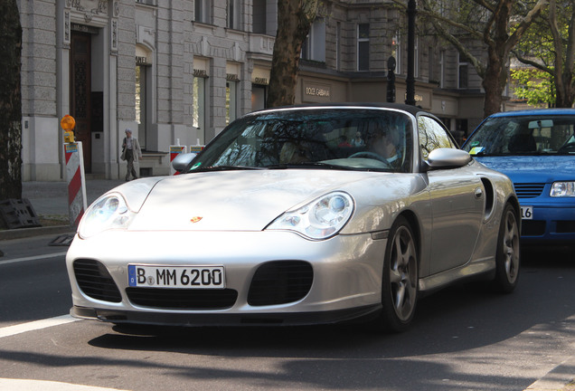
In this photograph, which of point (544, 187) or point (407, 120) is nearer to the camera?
point (407, 120)

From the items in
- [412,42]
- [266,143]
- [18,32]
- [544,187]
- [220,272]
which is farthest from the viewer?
[412,42]

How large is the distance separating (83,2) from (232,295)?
25.1 m

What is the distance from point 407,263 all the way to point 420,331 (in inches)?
17.5

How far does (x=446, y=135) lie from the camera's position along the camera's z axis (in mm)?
7488

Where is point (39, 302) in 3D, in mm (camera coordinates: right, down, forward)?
(-1846, 797, 7375)

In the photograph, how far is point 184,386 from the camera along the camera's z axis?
4.53m

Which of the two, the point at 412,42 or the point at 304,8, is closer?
the point at 304,8

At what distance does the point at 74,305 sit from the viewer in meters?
5.61

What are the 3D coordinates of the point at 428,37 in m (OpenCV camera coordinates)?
(8.06, -8.99, 56.47)

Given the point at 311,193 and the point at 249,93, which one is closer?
the point at 311,193

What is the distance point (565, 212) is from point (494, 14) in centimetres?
2156

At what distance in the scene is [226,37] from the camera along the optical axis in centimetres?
3741

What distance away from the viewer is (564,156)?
10312 millimetres

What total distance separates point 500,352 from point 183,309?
69.0 inches

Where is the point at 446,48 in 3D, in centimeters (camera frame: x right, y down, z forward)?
(954, -884, 5962)

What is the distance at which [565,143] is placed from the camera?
1059 centimetres

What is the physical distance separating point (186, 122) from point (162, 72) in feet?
7.99

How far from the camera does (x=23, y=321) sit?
6465mm

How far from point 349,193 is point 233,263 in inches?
31.6

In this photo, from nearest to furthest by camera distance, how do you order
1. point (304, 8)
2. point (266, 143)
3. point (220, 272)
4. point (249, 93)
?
point (220, 272)
point (266, 143)
point (304, 8)
point (249, 93)

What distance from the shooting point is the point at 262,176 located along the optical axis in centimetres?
593

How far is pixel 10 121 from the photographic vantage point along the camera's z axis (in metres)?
14.3
